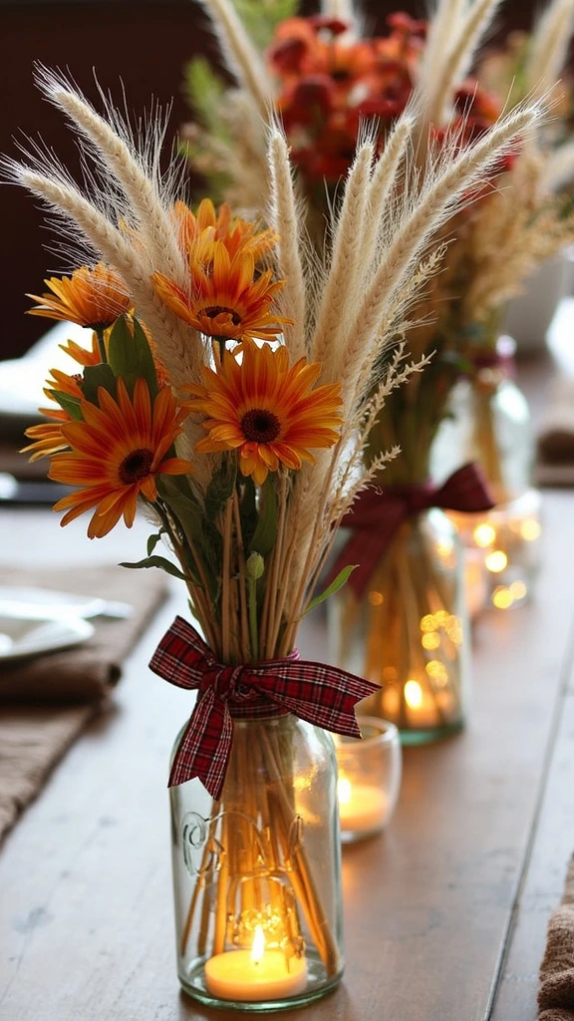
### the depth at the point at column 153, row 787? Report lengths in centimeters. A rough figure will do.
121 centimeters

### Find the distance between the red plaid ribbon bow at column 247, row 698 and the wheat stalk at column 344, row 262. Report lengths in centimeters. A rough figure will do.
19 centimeters

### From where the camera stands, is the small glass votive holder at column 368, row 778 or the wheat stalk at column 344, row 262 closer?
The wheat stalk

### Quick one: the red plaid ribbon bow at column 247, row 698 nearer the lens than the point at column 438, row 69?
Yes

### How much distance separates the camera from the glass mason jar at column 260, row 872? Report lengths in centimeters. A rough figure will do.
94 centimeters

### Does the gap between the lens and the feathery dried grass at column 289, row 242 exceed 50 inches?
No

